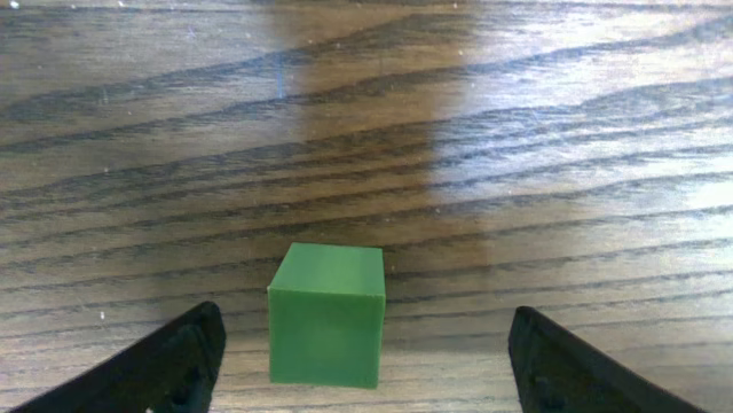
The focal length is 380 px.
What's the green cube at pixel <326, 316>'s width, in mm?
25 millimetres
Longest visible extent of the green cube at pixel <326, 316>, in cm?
3.6 centimetres
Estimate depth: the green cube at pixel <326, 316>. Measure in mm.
81 millimetres
